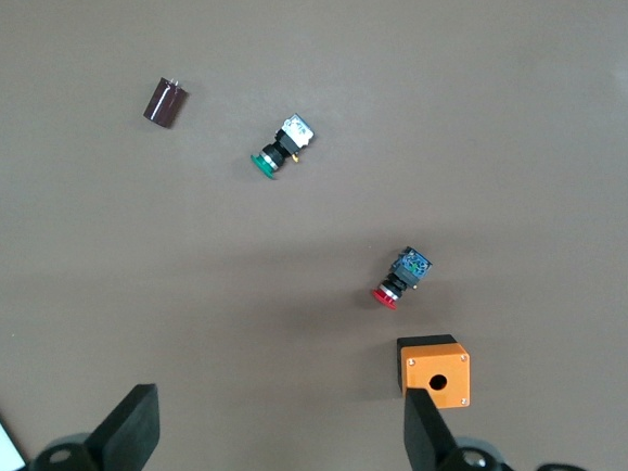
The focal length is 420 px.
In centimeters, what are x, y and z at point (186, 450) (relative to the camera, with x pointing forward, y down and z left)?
(59.4, 31.0, 18.4)

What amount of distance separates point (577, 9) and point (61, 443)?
63.7cm

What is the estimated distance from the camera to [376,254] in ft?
1.80

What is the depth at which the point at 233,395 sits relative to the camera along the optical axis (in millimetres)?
580

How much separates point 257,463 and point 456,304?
36.3 centimetres

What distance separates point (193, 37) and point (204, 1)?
0.140 ft

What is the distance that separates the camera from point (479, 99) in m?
0.52

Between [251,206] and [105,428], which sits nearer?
[105,428]

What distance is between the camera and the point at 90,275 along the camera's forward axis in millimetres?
554

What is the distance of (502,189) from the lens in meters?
0.54

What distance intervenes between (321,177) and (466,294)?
9.75 inches

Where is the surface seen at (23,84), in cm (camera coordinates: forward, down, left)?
(51.6, -18.7, 35.9)

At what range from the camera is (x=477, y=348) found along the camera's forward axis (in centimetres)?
56.8

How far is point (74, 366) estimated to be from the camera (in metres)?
0.57

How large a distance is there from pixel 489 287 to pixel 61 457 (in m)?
0.54

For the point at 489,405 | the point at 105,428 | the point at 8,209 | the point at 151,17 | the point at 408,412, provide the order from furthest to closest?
the point at 489,405
the point at 8,209
the point at 151,17
the point at 408,412
the point at 105,428

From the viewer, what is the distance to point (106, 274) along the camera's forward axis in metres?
0.55

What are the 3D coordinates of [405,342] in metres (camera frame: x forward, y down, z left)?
(0.556, 0.142, -0.121)

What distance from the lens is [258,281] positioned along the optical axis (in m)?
0.56

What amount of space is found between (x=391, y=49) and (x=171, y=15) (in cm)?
26.6

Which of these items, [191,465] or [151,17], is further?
[191,465]

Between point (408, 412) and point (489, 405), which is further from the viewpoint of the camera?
point (489, 405)

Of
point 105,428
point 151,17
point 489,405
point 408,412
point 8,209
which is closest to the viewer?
point 105,428
